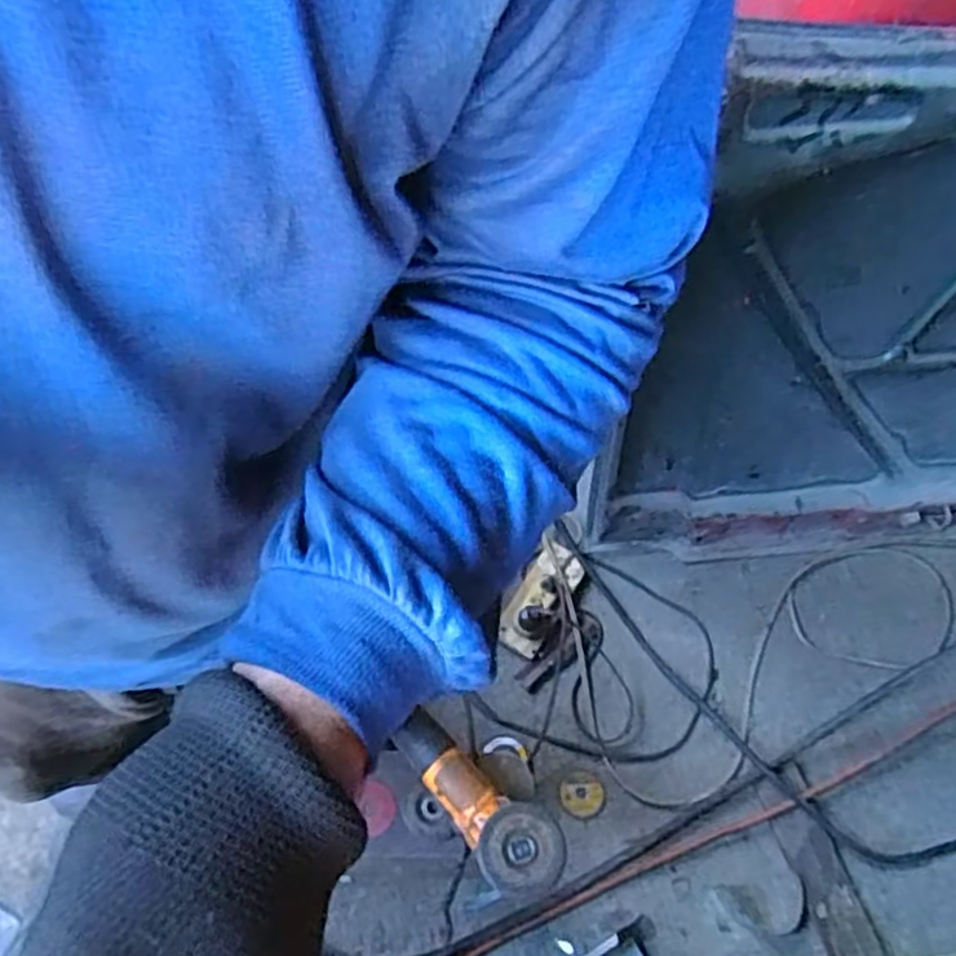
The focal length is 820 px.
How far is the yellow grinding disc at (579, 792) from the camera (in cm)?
124.9
